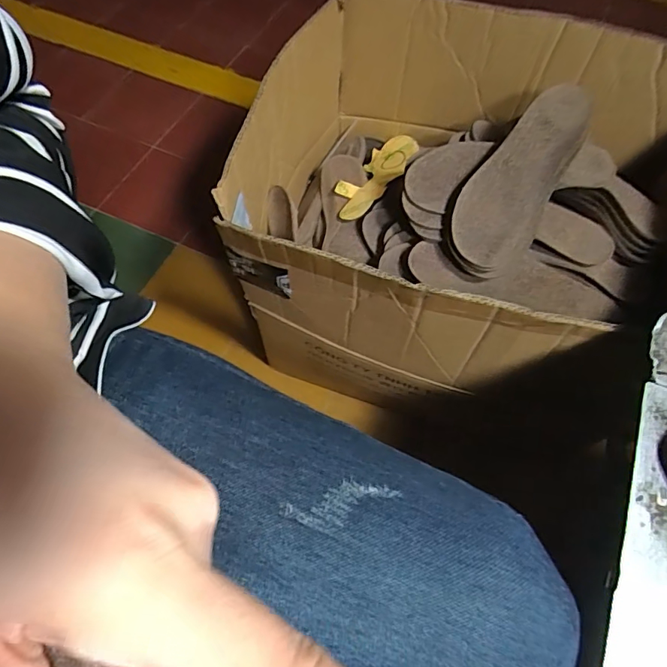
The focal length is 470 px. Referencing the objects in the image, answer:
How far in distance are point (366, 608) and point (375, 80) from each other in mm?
697

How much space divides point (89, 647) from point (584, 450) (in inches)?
28.45

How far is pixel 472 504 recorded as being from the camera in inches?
11.15

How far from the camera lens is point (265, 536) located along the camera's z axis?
267 mm

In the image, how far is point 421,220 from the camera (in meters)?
0.557

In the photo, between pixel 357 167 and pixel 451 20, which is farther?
pixel 357 167

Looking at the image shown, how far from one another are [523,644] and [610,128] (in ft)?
2.193

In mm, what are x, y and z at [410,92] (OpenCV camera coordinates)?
(115, -361, 706)

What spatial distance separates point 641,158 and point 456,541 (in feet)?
2.195

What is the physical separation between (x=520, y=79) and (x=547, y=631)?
65.4 cm

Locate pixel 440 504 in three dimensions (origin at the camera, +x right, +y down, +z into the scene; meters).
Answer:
(0.062, 0.100, 0.275)

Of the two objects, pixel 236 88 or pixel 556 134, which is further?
pixel 236 88

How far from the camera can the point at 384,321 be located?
0.472 meters

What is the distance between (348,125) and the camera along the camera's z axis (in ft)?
2.533

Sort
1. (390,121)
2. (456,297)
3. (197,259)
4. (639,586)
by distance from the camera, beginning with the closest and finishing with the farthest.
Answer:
1. (639,586)
2. (456,297)
3. (390,121)
4. (197,259)

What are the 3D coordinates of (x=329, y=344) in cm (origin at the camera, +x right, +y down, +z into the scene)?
(-0.5, 1.3, 58.2)

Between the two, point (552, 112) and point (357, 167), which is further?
point (357, 167)

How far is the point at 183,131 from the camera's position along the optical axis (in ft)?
3.482

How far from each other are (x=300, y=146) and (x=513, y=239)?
346mm

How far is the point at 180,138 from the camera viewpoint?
1.058 meters

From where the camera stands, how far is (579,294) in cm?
54.4

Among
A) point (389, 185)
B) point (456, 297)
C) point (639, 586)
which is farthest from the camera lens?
point (389, 185)

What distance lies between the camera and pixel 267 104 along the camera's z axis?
1.708 ft
